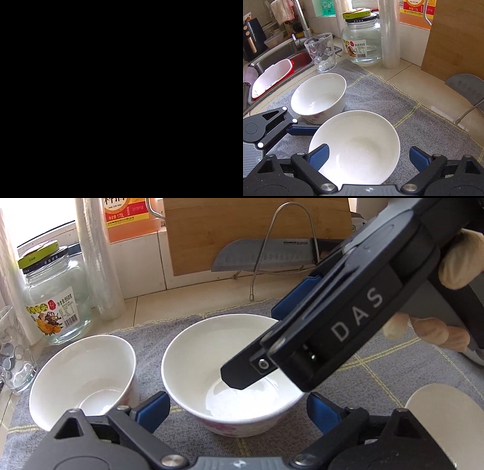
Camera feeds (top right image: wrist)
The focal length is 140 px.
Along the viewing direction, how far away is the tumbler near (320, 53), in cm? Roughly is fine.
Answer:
35 cm
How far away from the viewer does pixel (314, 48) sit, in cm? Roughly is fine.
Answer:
33 cm
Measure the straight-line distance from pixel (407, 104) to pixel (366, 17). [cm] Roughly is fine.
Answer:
23 cm
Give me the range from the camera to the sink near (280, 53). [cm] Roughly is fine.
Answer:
81 cm
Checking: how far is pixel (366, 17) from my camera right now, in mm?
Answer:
304 mm
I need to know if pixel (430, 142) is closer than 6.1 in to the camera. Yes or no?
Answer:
no
